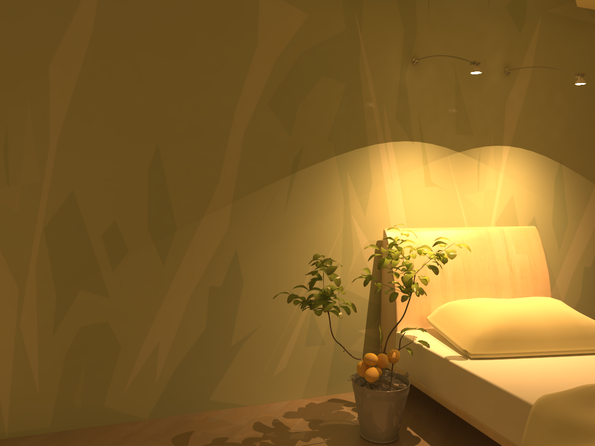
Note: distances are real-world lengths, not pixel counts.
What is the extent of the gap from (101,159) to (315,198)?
3.39 feet

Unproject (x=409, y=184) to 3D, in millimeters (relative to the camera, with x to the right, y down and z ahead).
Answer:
(612, -211, 2820)

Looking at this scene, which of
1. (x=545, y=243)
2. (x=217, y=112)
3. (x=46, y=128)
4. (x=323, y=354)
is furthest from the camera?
(x=545, y=243)

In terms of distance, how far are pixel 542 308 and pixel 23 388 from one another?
7.84 feet

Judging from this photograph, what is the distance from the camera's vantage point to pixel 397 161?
2.78 meters

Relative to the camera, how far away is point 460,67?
287 centimetres

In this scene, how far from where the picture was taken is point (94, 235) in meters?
2.30

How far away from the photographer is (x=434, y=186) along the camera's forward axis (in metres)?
2.87

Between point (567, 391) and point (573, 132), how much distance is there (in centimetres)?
201

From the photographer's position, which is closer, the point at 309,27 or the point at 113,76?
the point at 113,76

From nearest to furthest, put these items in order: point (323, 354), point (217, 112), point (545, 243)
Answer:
point (217, 112) < point (323, 354) < point (545, 243)

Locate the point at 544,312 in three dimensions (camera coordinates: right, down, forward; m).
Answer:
(1.16, 0.42, 2.41)

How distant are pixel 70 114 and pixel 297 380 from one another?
168 centimetres

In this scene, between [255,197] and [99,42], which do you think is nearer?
[99,42]

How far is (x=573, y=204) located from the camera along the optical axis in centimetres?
323

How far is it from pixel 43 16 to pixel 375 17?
1.57 meters

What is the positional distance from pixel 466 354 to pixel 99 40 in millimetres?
2097

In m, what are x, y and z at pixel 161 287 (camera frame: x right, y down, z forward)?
(-0.64, 0.30, 2.41)

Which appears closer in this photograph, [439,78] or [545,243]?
[439,78]

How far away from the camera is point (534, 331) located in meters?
2.29

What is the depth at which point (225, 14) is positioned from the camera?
242cm

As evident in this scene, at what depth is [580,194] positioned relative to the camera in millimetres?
3243

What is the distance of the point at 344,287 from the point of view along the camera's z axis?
8.97 feet
